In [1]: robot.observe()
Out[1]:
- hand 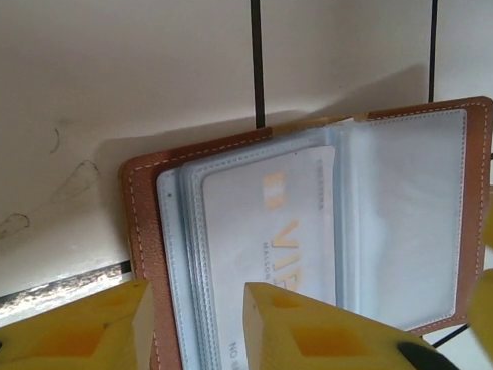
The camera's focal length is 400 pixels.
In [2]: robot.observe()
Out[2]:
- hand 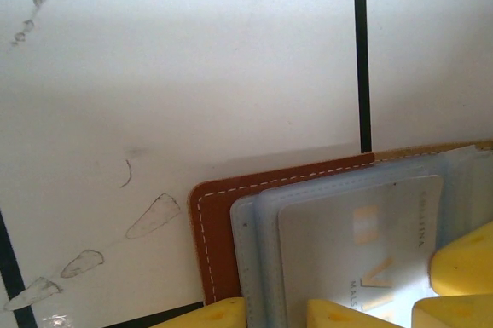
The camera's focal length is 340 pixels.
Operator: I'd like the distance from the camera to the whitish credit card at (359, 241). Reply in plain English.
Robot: The camera depth at the whitish credit card at (359, 241) is 9.6 centimeters.
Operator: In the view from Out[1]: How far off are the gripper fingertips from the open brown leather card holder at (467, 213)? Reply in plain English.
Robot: The open brown leather card holder at (467, 213) sits 14.4 centimeters from the gripper's fingertips.
